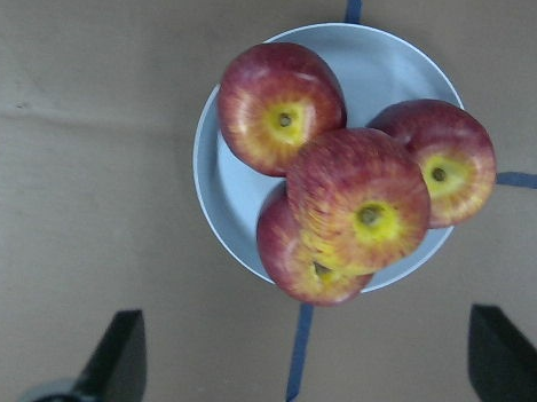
how far to strafe and how far to raise or lower to aim at the apple at pixel (281, 97)
(in centimetres) Just the number. Use signs: + is right and down.

(-0.4, -6.1)

Tell me the along-axis distance from the gripper's tips to the apple at pixel (281, 97). (in centimetres) Just the number.

12.9

